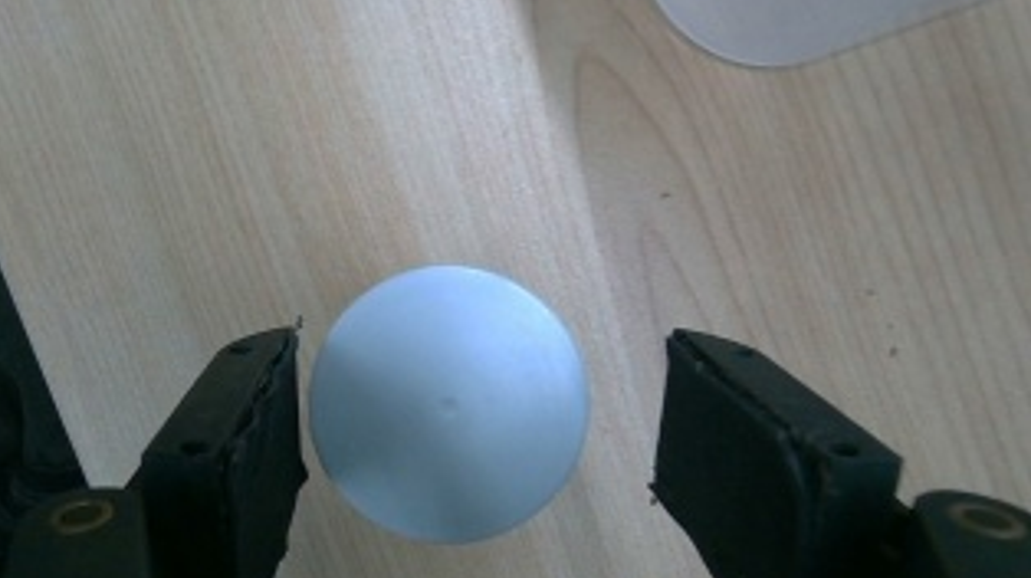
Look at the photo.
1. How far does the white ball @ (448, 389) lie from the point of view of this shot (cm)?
About 10.0 centimeters from the camera.
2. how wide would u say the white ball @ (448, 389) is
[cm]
roughly 3.9 centimeters
